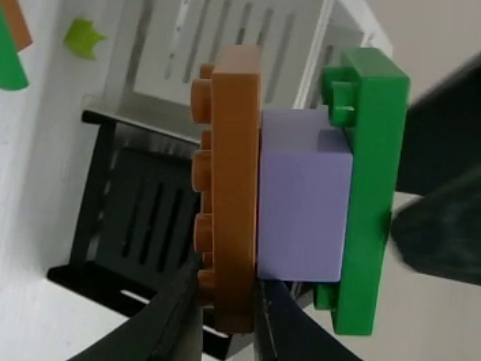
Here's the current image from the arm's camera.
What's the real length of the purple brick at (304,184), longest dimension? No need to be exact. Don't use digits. Four centimetres.
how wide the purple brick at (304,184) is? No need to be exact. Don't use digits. Two centimetres.
